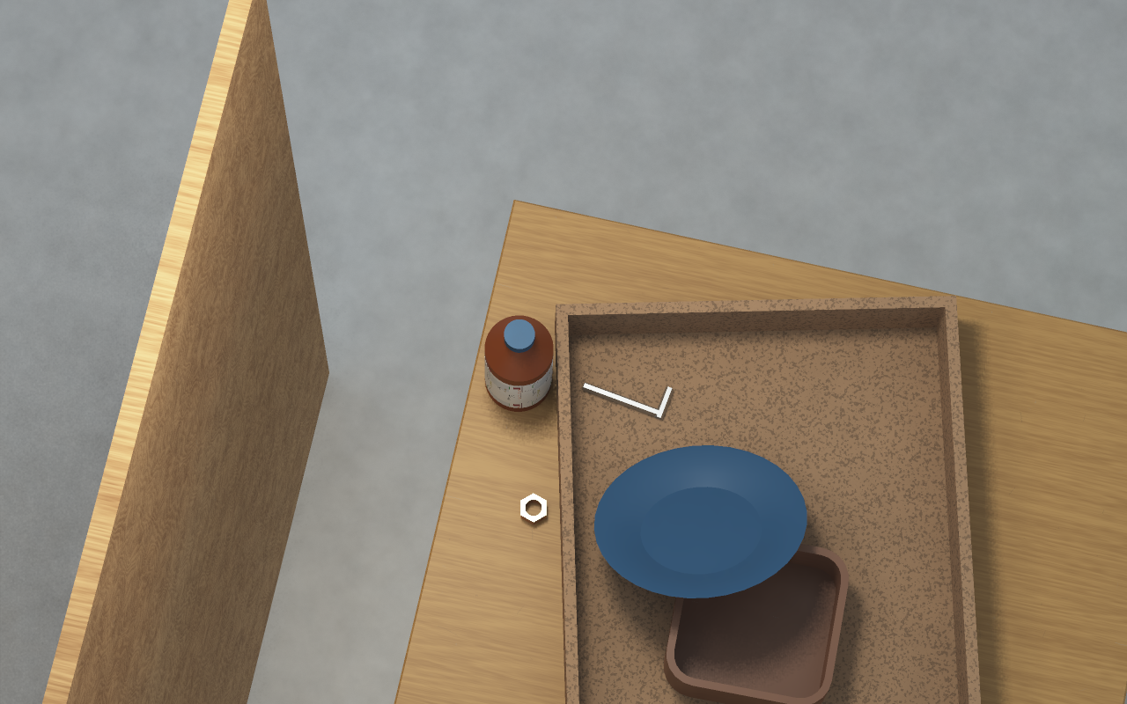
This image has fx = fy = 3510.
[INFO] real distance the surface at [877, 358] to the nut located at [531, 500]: 0.38 m
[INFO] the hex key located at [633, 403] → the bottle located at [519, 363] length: 0.17 m
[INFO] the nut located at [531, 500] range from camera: 3.51 m
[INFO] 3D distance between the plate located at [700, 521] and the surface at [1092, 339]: 0.46 m
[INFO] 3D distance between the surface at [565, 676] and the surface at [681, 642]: 0.13 m
